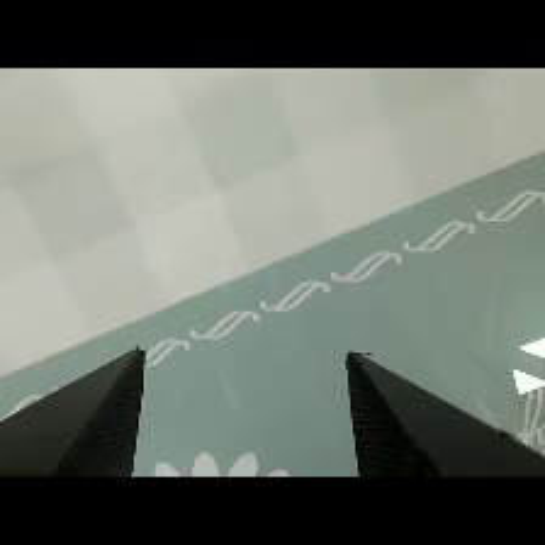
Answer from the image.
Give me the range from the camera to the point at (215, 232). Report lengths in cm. 25.5
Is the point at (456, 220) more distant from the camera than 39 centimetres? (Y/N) N
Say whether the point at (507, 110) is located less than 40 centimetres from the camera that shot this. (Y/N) Y
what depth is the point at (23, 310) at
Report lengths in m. 0.261
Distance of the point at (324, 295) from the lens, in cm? 26.7
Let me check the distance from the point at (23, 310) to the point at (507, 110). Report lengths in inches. 8.9
